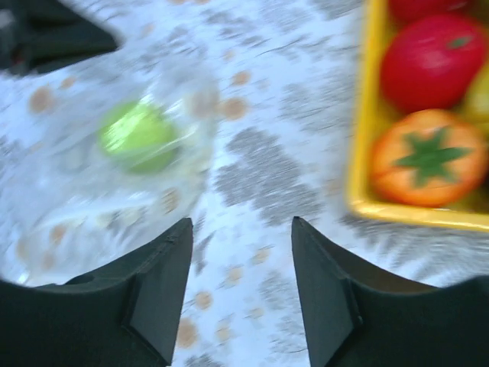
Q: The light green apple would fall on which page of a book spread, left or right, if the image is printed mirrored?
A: right
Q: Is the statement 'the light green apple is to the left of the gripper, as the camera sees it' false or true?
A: true
